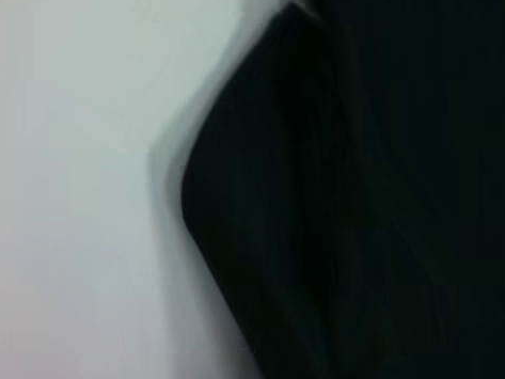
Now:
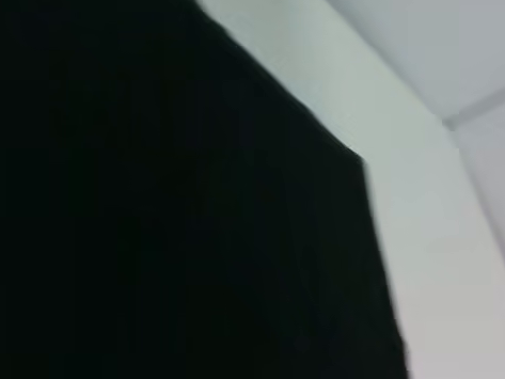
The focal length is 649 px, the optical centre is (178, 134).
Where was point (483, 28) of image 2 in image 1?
out of view
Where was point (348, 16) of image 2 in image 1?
out of view
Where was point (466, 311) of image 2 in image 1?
out of view
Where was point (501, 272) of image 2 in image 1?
out of view
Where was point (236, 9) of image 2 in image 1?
out of view
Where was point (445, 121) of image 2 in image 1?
out of view
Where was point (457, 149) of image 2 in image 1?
out of view
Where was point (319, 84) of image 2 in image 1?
out of view
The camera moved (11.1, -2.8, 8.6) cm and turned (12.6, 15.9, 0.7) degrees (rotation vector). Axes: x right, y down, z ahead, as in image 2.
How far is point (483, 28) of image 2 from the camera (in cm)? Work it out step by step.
In image 1: out of view, so can't triangulate
Estimated depth ≈ 90.3 cm
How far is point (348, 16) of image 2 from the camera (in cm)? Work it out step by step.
In image 1: out of view, so can't triangulate
Estimated depth ≈ 90.3 cm
